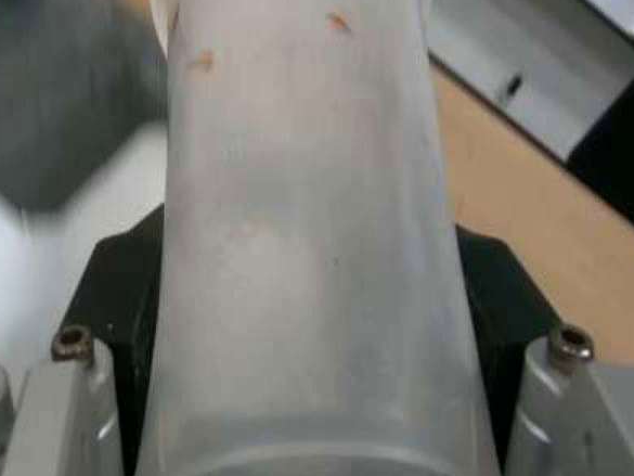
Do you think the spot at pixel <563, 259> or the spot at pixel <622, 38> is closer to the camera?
The spot at pixel <563, 259>.

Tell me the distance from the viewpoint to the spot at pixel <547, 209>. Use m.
0.437m.

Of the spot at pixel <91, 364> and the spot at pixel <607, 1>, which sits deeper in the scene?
The spot at pixel <607, 1>.

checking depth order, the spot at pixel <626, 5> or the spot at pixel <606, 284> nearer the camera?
The spot at pixel <606, 284>.

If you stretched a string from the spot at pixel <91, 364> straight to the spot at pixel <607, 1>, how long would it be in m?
2.442m.

